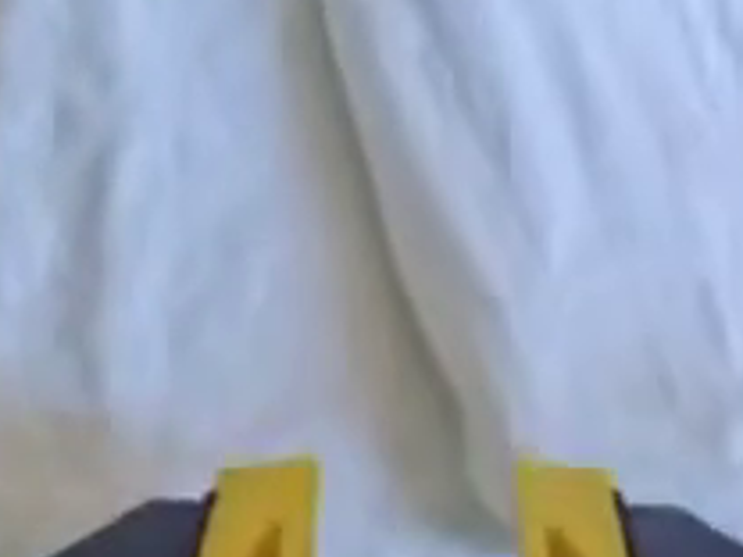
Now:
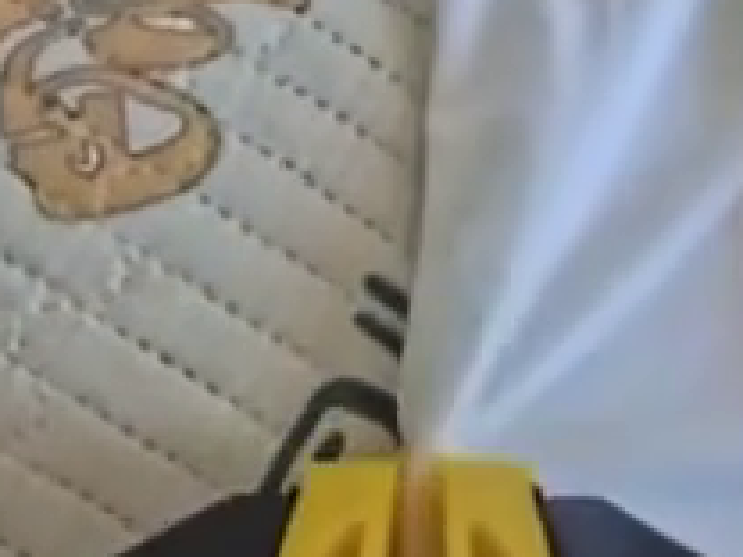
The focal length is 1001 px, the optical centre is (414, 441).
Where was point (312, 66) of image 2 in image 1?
out of view
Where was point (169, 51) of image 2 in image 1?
out of view
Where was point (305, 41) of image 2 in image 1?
out of view
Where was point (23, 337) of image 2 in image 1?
out of view
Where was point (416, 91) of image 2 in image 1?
out of view
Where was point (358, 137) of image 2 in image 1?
out of view
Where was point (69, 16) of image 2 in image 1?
out of view
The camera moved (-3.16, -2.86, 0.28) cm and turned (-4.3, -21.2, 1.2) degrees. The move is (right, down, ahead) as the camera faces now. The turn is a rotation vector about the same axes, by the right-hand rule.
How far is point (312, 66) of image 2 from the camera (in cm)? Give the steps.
Match in image 1: out of view, so can't triangulate
Depth by eye ≈ 20.6 cm
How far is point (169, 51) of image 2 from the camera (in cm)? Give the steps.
Match in image 1: out of view, so can't triangulate
Depth by eye ≈ 19.8 cm
